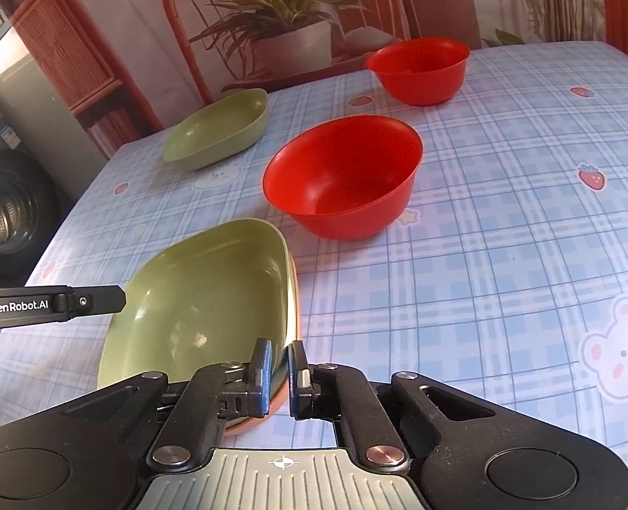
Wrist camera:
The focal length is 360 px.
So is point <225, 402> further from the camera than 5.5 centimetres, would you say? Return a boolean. True
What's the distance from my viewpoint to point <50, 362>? I'd say 27.8 centimetres.
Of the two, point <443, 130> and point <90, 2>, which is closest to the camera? Point <443, 130>, by the look of it.
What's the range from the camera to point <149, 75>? Maybe 58.6 centimetres.
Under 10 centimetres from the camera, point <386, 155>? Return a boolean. False
